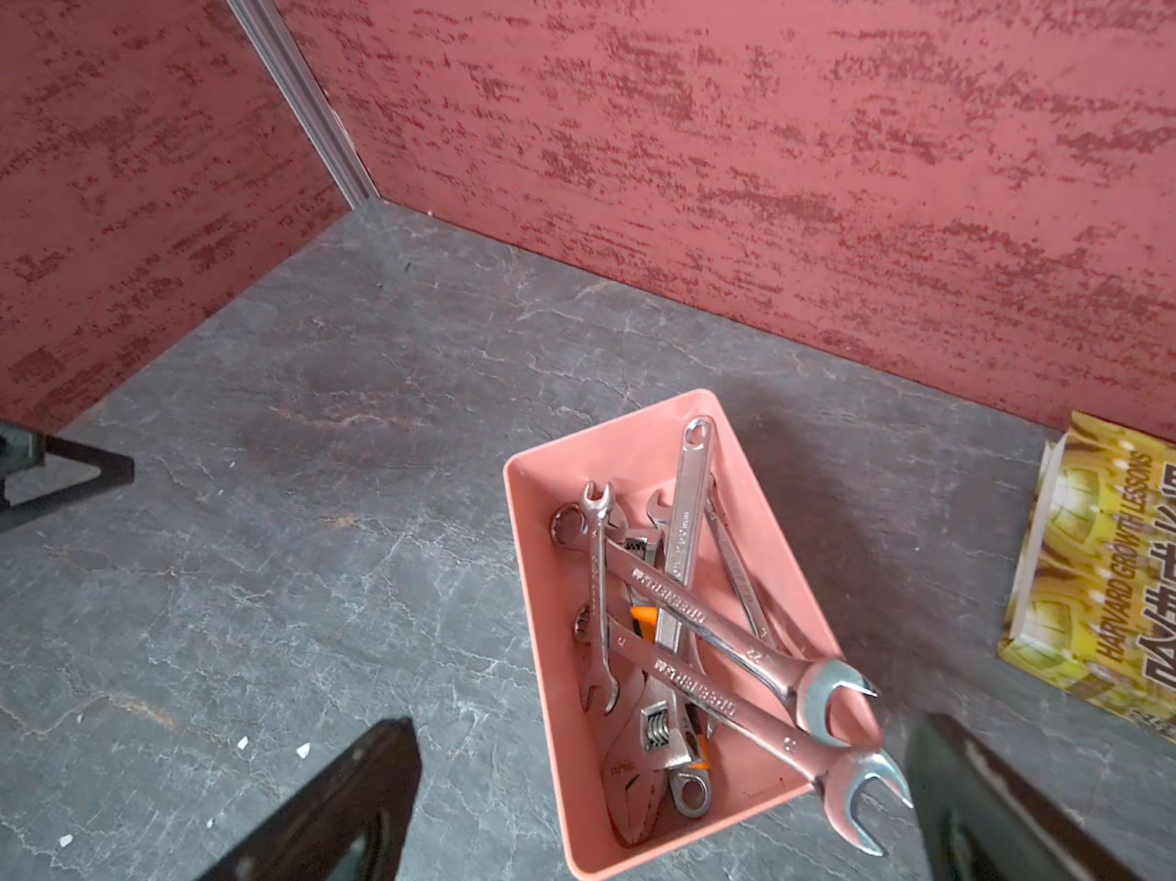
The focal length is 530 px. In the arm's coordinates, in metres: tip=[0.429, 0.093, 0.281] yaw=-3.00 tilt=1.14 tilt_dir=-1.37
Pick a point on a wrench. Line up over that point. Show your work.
Wrench: at (801, 681)
Where the gripper would land: (712, 853)
Error right in the image ≈ 0.052 m
Error up in the image ≈ 0.062 m
Image right, in the arm's axes = (cos(yaw), sin(yaw)) = (cos(-3.00), sin(-3.00)) = (-0.990, -0.141)
Image up, in the arm's axes = (-sin(yaw), cos(yaw)) = (0.141, -0.990)
Move = error right · image right + error up · image up = 0.052 · (-0.990, -0.141) + 0.062 · (0.141, -0.990) = (-0.043, -0.069) m
Target = tip + move = (0.429, 0.093) + (-0.043, -0.069) = (0.386, 0.024) m
Distance to move = √((-0.043)² + (-0.069)²) = 0.081 m
Already lined up (within 0.02 m)? 0.081 ≥ 0.02, so no
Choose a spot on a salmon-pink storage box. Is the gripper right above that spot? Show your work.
Salmon-pink storage box: at (624, 453)
Where the gripper would land: (712, 853)
Error right in the image ≈ -0.051 m
Error up in the image ≈ 0.225 m
Image right, in the arm's axes = (cos(yaw), sin(yaw)) = (cos(-3.00), sin(-3.00)) = (-0.990, -0.141)
Image up, in the arm's axes = (-sin(yaw), cos(yaw)) = (0.141, -0.990)
Move = error right · image right + error up · image up = -0.051 · (-0.990, -0.141) + 0.225 · (0.141, -0.990) = (0.082, -0.216) m
Target = tip + move = (0.429, 0.093) + (0.082, -0.216) = (0.511, -0.123) m
Distance to move = √(0.082² + (-0.216)²) = 0.231 m
Lined up (within 0.02 m)? 0.231 ≥ 0.02, so no
